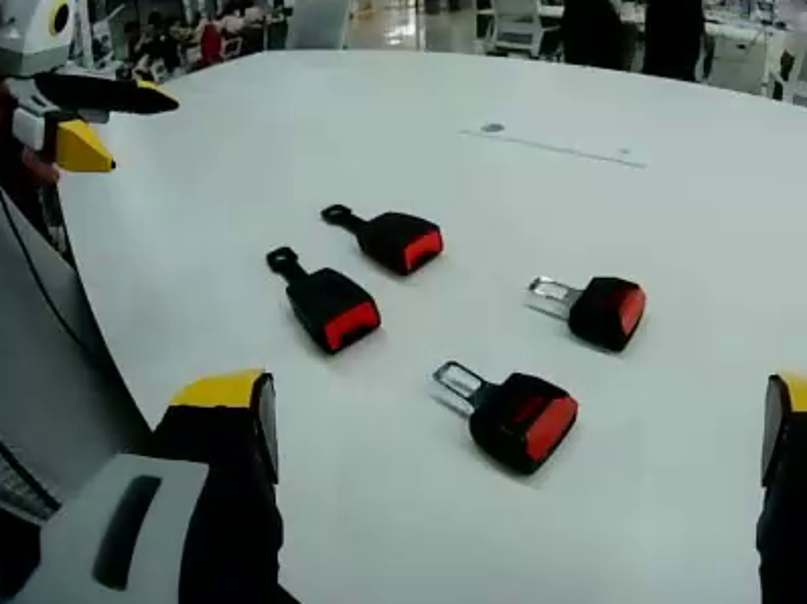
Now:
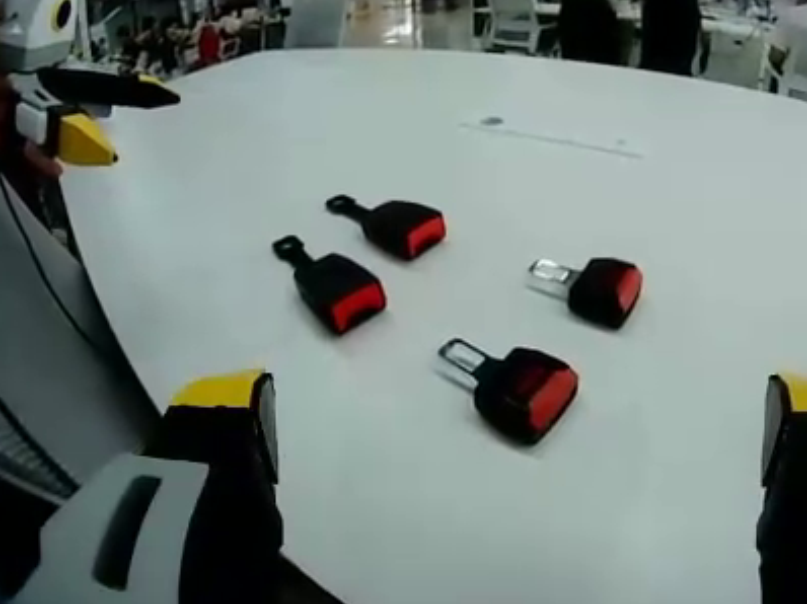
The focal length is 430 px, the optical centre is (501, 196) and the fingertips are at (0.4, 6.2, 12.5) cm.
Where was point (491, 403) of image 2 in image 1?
[487, 431]
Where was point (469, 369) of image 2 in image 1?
[464, 394]
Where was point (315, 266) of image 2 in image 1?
[308, 280]
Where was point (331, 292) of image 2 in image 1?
[324, 310]
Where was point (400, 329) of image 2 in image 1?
[395, 348]
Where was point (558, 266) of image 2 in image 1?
[558, 284]
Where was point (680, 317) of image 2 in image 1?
[683, 336]
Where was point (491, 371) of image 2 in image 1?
[488, 397]
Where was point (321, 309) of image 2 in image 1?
[313, 326]
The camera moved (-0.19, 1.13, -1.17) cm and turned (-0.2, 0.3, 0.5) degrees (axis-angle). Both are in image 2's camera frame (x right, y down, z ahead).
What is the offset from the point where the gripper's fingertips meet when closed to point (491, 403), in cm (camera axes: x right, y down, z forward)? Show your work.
Match in image 1: (487, 431)
Lens distortion: too large to triangulate
Estimated depth: about 23.0 cm
Right of the camera: about -0.6 cm
Down from the camera: about 12.1 cm
Offset = (right, down, depth) - fingertips = (-0.6, 12.1, 23.0) - (0.4, 6.2, 12.5) = (-1.0, 5.9, 10.5) cm
Would the fingertips close on that exact spot? no
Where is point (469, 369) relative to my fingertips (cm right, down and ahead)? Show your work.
Match in image 1: (464, 394)
Lens distortion: too large to triangulate
Estimated depth: about 27.4 cm
Right of the camera: about -2.2 cm
Down from the camera: about 11.8 cm
Offset = (right, down, depth) - fingertips = (-2.2, 11.8, 27.4) - (0.4, 6.2, 12.5) = (-2.6, 5.6, 14.9) cm
Would the fingertips close on that exact spot? no
